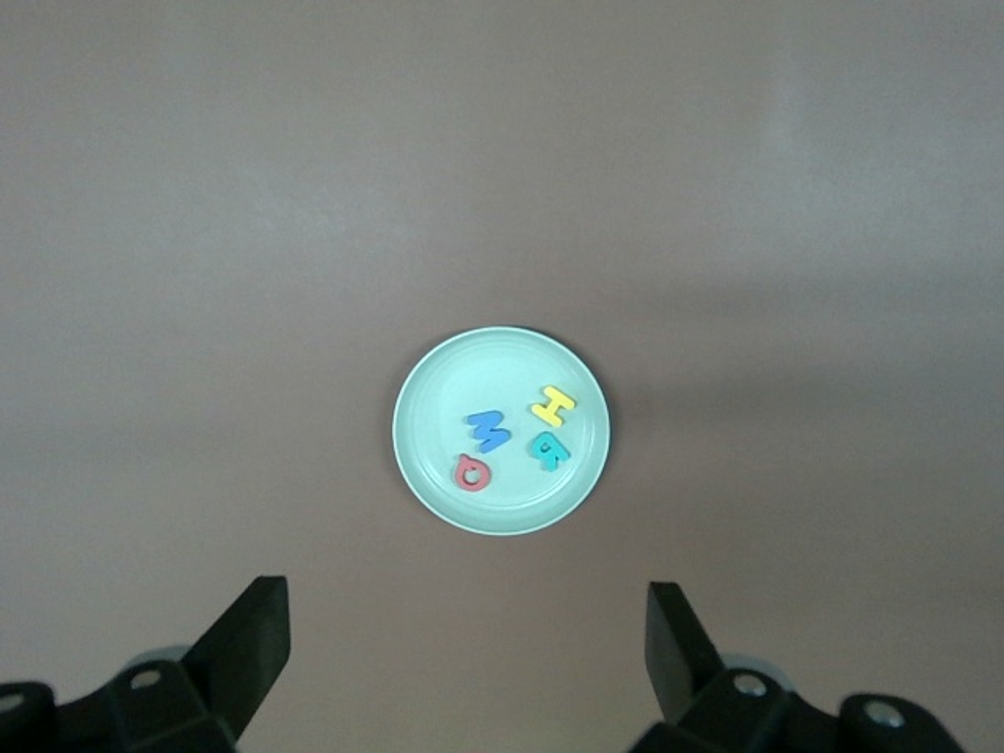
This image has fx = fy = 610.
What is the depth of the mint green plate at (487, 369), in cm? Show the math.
True size ≈ 20.0 cm
Edges: (392, 430), (609, 430)
Size in the image = 609 − 392 = 217 px
Depth = focal length × true size / size in the image = 610 × 20.0 / 217 = 56.2 cm
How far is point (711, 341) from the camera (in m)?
0.567
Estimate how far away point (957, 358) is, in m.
0.571
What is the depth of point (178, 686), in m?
0.103
